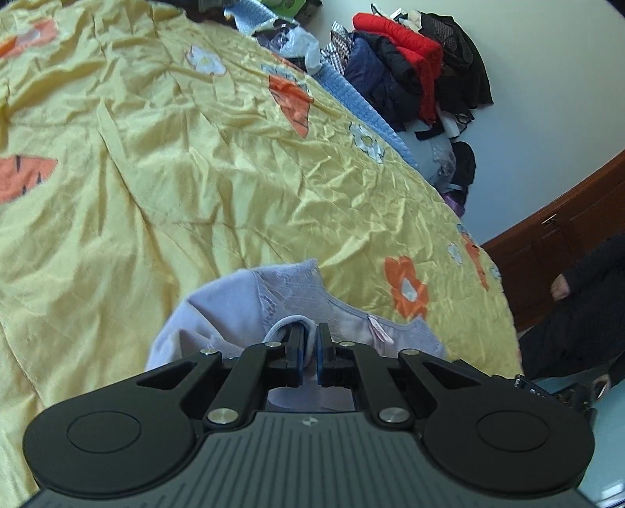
Can you tell how far the lilac garment at <234, 301> is from the camera? Answer: I'd say 0.174 metres.
How far from the camera would you say the surface at <82, 237> is? Answer: 0.132 metres.
How much distance separates the camera from the surface at <524, 151>? Answer: 1.500 metres.
Pick the farther one: the yellow quilt at <195, 176> or the surface at <437, 43>. Answer: My answer is the surface at <437, 43>.
What's the distance to the surface at <530, 200> from the camera position? Answer: That's 1.607 metres.
What's the camera depth reading for the surface at <247, 142>? Answer: About 0.274 metres from the camera.
What's the distance to the surface at <522, 267> from the camera position? Answer: Somewhere near 1.804 metres.
Find the distance between the surface at <95, 347> and the camera. Answer: Roughly 0.118 metres.
